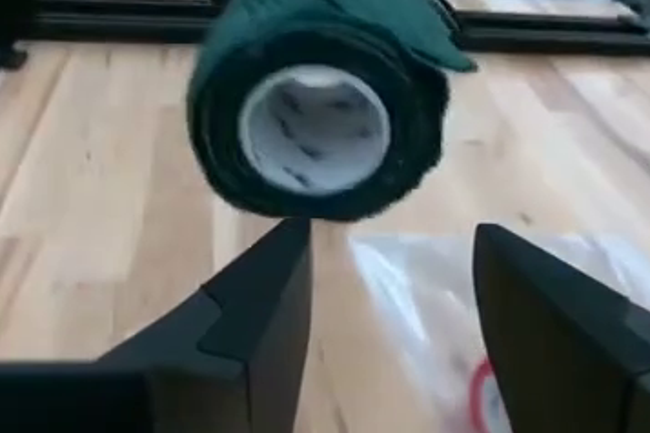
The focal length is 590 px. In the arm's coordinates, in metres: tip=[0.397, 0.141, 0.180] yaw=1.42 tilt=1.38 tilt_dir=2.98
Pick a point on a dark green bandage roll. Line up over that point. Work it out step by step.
Dark green bandage roll: at (328, 50)
Going straight down, the gripper lands at: (399, 241)
Gap right in the image ≈ -0.014 m
Gap up in the image ≈ 0.006 m
Image right, in the arm's axes = (cos(yaw), sin(yaw)) = (cos(1.42), sin(1.42)) = (0.150, 0.989)
Image up, in the arm's axes = (-sin(yaw), cos(yaw)) = (-0.989, 0.150)
Move = gap right × image right + gap up × image up = -0.014 × (0.150, 0.989) + 0.006 × (-0.989, 0.150) = (-0.008, -0.013) m
Goal = tip + move = (0.397, 0.141) + (-0.008, -0.013) = (0.389, 0.128) m
Distance to move = √((-0.008)² + (-0.013)²) = 0.015 m
Lined up before the move (within 0.02 m)? 0.015 < 0.02, so yes
